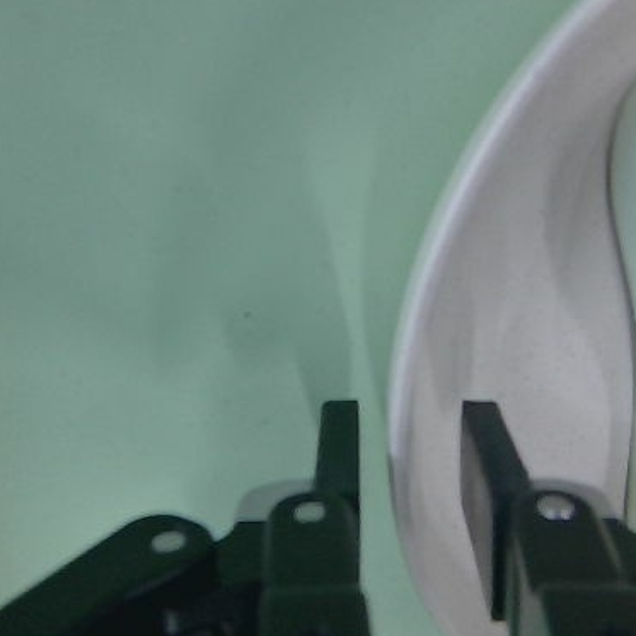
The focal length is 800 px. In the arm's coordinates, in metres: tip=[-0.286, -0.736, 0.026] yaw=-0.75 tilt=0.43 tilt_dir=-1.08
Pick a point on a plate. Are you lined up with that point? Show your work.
Plate: pixel (515, 319)
Spot straight below the gripper: (414, 454)
Offset right in the image ≈ 0.031 m
Offset up in the image ≈ 0.018 m
Image right, in the arm's axes = (cos(yaw), sin(yaw)) = (cos(-0.75), sin(-0.75)) = (0.732, -0.682)
Image up, in the arm's axes = (-sin(yaw), cos(yaw)) = (0.682, 0.732)
Move = offset right · image right + offset up · image up = 0.031 · (0.732, -0.682) + 0.018 · (0.682, 0.732) = (0.035, -0.008) m
New position = tip + move = (-0.286, -0.736) + (0.035, -0.008) = (-0.251, -0.744) m
Length of the move = √(0.035² + (-0.008)²) = 0.036 m
Lined up (within 0.02 m)? 0.036 ≥ 0.02, so no
